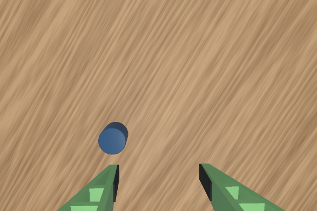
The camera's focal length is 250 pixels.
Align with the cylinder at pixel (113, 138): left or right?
left
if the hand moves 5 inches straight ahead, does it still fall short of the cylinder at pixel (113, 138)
no
